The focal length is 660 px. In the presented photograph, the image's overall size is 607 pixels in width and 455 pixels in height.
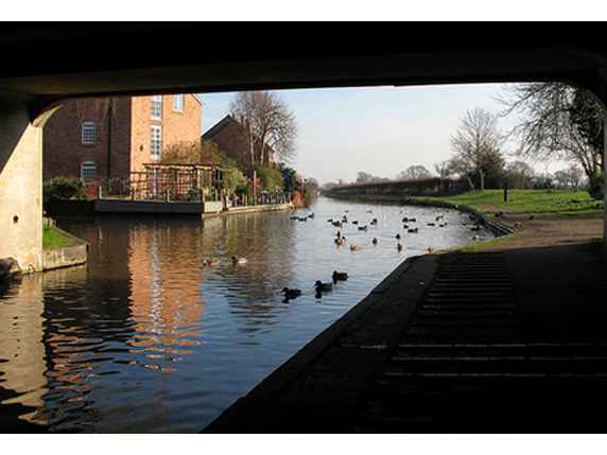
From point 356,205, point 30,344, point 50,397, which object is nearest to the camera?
point 50,397

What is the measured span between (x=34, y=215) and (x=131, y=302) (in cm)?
482

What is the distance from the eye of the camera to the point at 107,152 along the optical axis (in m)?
45.7

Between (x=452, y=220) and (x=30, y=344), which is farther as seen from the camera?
(x=452, y=220)

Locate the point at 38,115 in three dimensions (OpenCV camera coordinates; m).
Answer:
(-5.72, -2.43, 14.46)

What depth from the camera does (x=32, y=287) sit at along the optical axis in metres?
13.2

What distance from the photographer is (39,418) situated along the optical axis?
5.81 m

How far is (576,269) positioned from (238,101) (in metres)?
58.8

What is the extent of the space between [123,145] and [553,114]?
29995mm

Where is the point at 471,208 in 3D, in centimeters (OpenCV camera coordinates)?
(1208, -137, 4730)

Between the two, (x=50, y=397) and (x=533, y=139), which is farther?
(x=533, y=139)

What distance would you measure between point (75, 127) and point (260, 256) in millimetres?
31347

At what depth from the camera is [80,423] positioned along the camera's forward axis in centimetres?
567

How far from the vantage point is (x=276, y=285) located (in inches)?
547

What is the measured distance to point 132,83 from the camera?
12788 millimetres

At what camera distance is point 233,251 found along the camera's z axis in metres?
20.5

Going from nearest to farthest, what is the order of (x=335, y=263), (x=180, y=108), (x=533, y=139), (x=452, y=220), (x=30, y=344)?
(x=30, y=344) → (x=335, y=263) → (x=533, y=139) → (x=452, y=220) → (x=180, y=108)

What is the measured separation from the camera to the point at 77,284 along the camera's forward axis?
13843 mm

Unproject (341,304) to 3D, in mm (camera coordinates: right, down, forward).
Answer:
(656, 1348, 11512)

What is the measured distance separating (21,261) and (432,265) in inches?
356

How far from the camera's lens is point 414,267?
44.9 feet

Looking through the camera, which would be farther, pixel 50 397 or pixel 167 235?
pixel 167 235

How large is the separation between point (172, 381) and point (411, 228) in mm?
23620
